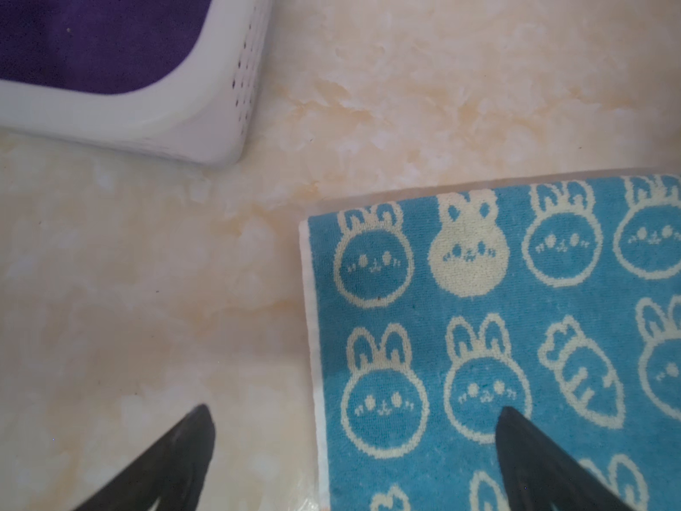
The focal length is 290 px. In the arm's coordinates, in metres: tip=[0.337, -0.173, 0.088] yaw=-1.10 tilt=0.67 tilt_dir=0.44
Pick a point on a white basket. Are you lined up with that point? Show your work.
White basket: pixel (186, 117)
Where the gripper would land, going straight down: (346, 380)
Error right in the picture ≈ -0.052 m
Error up in the picture ≈ 0.090 m
Picture right, in the arm's axes = (cos(yaw), sin(yaw)) = (cos(-1.10), sin(-1.10)) = (0.454, -0.891)
Picture up, in the arm's axes = (-sin(yaw), cos(yaw)) = (0.891, 0.454)
Move = error right × picture right + error up × picture up = -0.052 × (0.454, -0.891) + 0.090 × (0.891, 0.454) = (0.057, 0.087) m
Target = tip + move = (0.337, -0.173) + (0.057, 0.087) = (0.394, -0.086) m
Length of the move = √(0.057² + 0.087²) = 0.104 m
Lined up (within 0.02 m)? 0.104 ≥ 0.02, so no
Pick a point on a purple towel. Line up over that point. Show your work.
Purple towel: pixel (85, 45)
Where the gripper would land, going straight down: (346, 380)
Error right in the picture ≈ -0.151 m
Error up in the picture ≈ 0.178 m
Picture right, in the arm's axes = (cos(yaw), sin(yaw)) = (cos(-1.10), sin(-1.10)) = (0.454, -0.891)
Picture up, in the arm's axes = (-sin(yaw), cos(yaw)) = (0.891, 0.454)
Move = error right × picture right + error up × picture up = -0.151 × (0.454, -0.891) + 0.178 × (0.891, 0.454) = (0.090, 0.215) m
Target = tip + move = (0.337, -0.173) + (0.090, 0.215) = (0.427, 0.042) m
Length of the move = √(0.090² + 0.215²) = 0.233 m
Lined up already (within 0.02 m)? 0.233 ≥ 0.02, so no
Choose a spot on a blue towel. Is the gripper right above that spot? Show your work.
Blue towel: pixel (550, 300)
Where the gripper would land, going straight down: (346, 380)
Error right in the picture ≈ 0.124 m
Error up in the picture ≈ 0.042 m
Picture right, in the arm's axes = (cos(yaw), sin(yaw)) = (cos(-1.10), sin(-1.10)) = (0.454, -0.891)
Picture up, in the arm's axes = (-sin(yaw), cos(yaw)) = (0.891, 0.454)
Move = error right × picture right + error up × picture up = 0.124 × (0.454, -0.891) + 0.042 × (0.891, 0.454) = (0.094, -0.091) m
Target = tip + move = (0.337, -0.173) + (0.094, -0.091) = (0.431, -0.264) m
Length of the move = √(0.094² + (-0.091)²) = 0.131 m
Lined up (within 0.02 m)? 0.131 ≥ 0.02, so no
